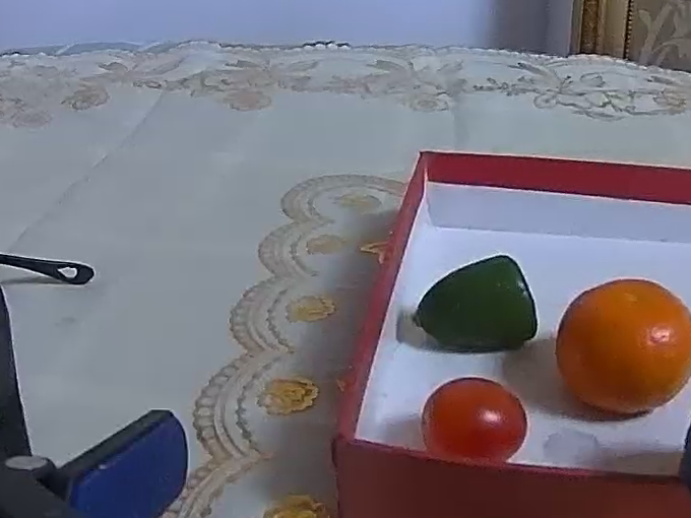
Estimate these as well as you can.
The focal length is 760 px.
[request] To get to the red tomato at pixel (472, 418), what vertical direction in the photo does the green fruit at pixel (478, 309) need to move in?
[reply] down
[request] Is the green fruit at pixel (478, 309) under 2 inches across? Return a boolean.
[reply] true
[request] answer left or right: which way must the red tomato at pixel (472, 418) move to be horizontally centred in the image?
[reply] left
